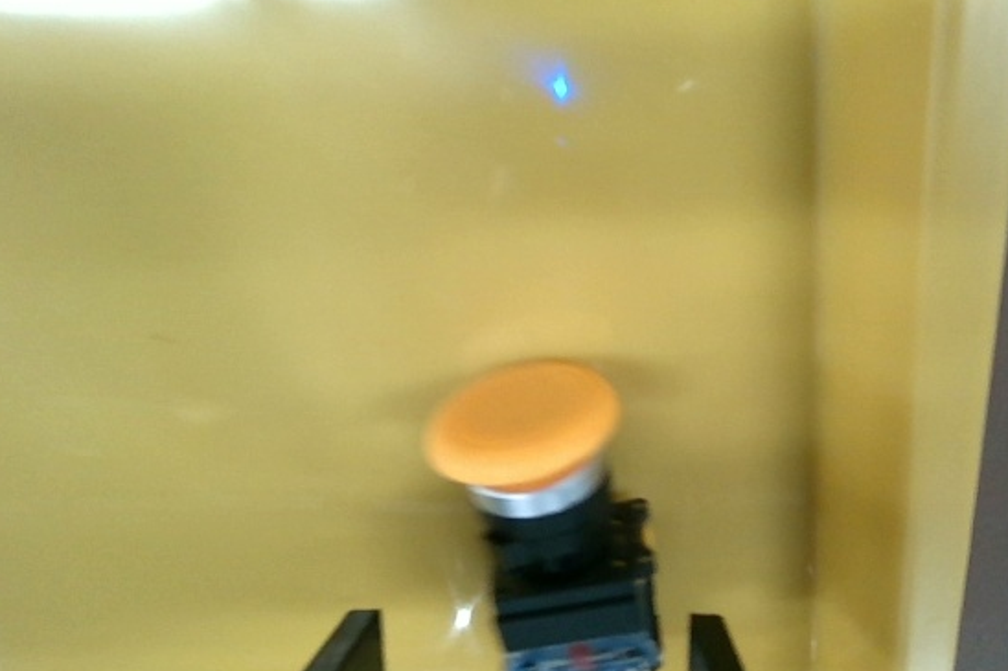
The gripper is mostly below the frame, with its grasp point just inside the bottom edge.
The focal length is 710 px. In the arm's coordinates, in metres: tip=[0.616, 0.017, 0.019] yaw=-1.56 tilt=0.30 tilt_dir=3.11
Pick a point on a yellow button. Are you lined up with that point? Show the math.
Yellow button: at (532, 420)
Where the gripper would land: (540, 644)
Gap right in the image ≈ 0.001 m
Gap up in the image ≈ 0.056 m
Image right, in the arm's axes = (cos(yaw), sin(yaw)) = (cos(-1.56), sin(-1.56)) = (0.011, -1.000)
Image up, in the arm's axes = (-sin(yaw), cos(yaw)) = (1.000, 0.011)
Move = gap right * image right + gap up * image up = 0.001 * (0.011, -1.000) + 0.056 * (1.000, 0.011) = (0.056, 0.000) m
Goal = tip + move = (0.616, 0.017) + (0.056, 0.000) = (0.672, 0.017) m
Distance to move = sqrt(0.056^2 + 0.000^2) = 0.056 m
Lined up (within 0.02 m)? 0.056 >= 0.02, so no
